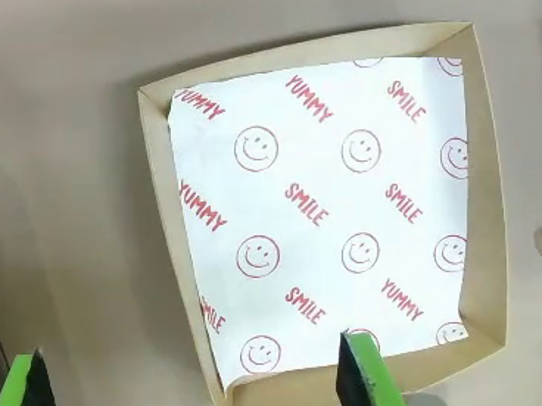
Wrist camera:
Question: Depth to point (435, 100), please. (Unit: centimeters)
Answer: approximately 22.2 cm

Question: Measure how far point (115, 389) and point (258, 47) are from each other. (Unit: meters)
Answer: approximately 0.158 m

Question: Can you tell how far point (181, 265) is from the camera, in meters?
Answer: approximately 0.207 m

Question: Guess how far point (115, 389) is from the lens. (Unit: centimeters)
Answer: approximately 21.7 cm

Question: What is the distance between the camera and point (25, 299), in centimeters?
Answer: approximately 20.0 cm

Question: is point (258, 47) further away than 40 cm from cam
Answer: no

